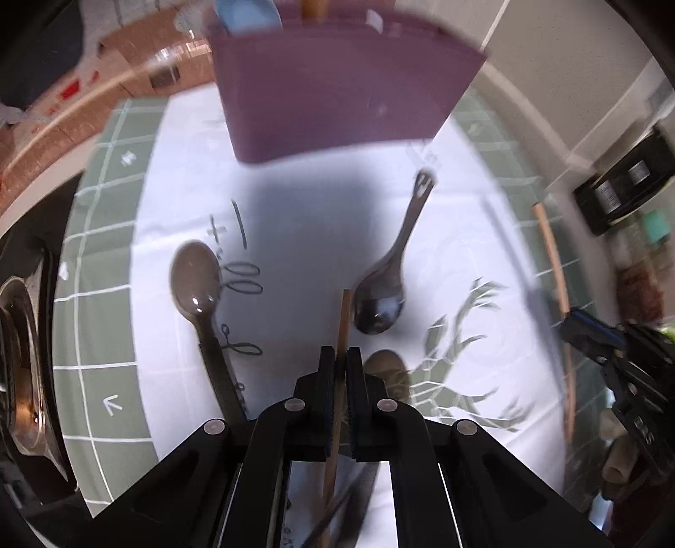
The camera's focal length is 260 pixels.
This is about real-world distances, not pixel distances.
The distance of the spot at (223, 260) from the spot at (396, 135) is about 164 mm.
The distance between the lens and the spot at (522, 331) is 157 mm.
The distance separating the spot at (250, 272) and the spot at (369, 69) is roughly 141 mm.
